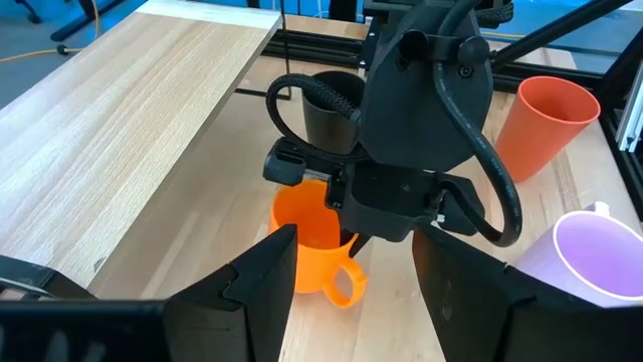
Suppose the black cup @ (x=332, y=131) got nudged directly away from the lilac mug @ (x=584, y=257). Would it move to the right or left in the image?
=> left
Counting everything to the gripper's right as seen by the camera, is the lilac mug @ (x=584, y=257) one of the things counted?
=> yes
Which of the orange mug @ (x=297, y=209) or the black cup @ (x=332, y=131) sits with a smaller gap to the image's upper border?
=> the black cup
